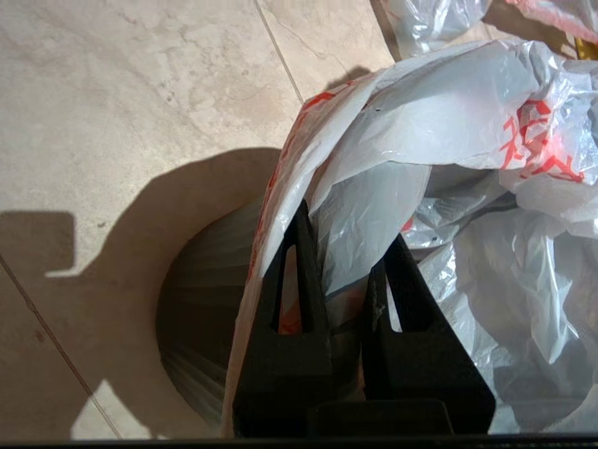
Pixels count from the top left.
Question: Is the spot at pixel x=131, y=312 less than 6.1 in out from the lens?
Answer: No

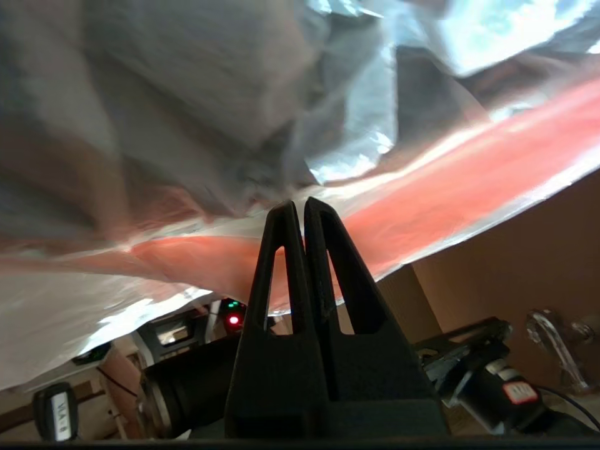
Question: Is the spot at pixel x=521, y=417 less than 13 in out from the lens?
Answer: No

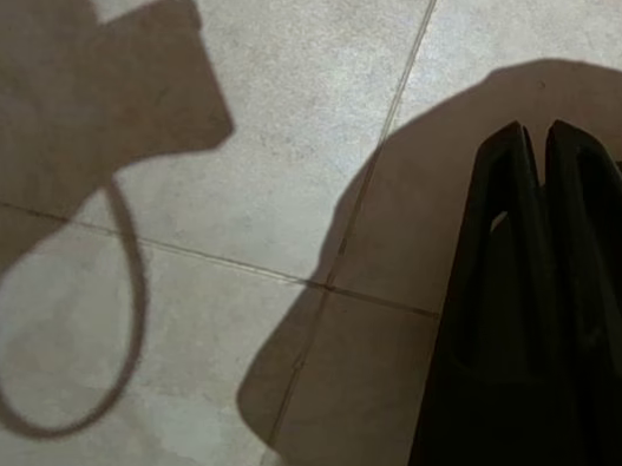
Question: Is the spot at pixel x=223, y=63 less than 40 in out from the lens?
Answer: Yes

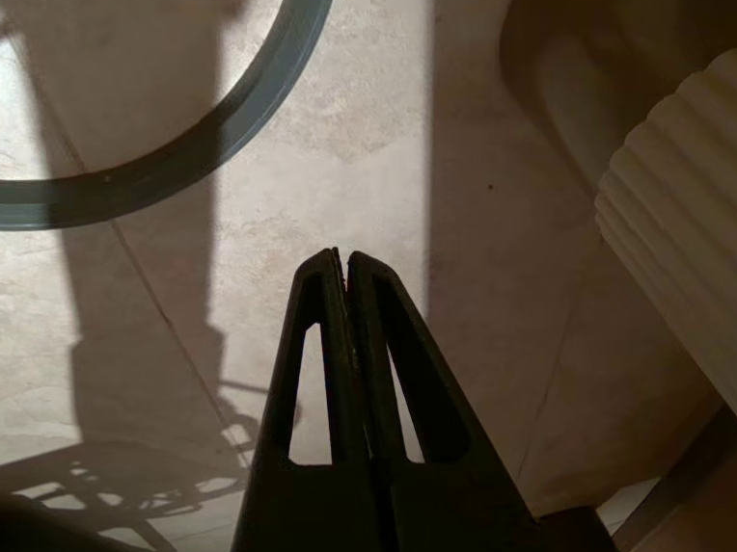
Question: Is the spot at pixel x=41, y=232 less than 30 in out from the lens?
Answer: Yes

